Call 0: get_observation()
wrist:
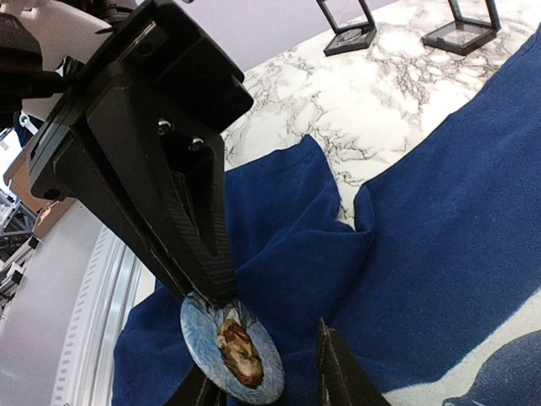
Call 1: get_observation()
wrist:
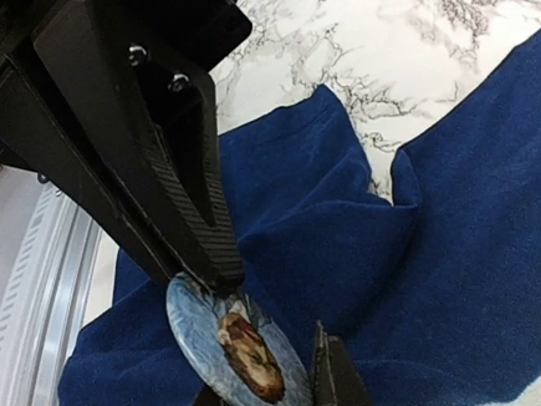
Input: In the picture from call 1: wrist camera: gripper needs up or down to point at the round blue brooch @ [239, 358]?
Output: That's a move up.
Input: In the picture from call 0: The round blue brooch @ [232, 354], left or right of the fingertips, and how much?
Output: About 1.0 centimeters to the left, I think.
